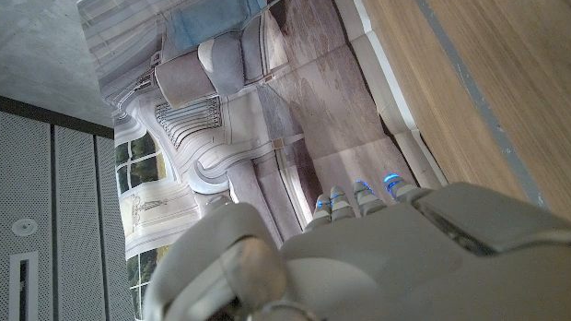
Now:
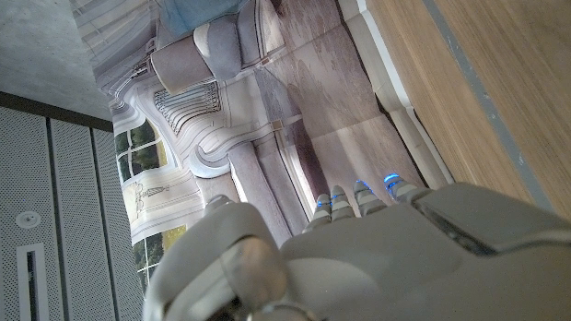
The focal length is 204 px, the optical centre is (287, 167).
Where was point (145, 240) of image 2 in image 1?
[139, 256]
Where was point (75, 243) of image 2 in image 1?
[70, 253]
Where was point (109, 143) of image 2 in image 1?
[111, 152]
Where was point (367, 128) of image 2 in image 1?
[371, 151]
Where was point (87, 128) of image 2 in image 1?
[90, 136]
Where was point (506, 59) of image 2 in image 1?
[523, 94]
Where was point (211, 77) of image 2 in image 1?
[213, 91]
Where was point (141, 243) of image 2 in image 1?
[135, 259]
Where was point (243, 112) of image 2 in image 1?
[244, 129]
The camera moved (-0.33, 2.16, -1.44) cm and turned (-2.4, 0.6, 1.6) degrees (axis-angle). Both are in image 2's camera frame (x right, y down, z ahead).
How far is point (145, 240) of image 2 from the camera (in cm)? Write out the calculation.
Match in image 1: (139, 256)
Lens distortion: small, but non-square pixels can throw off triangulation
Depth ~ 59.5 cm
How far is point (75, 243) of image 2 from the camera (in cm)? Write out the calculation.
Match in image 1: (70, 253)
Lens distortion: small, but non-square pixels can throw off triangulation
Depth ~ 103.5 cm
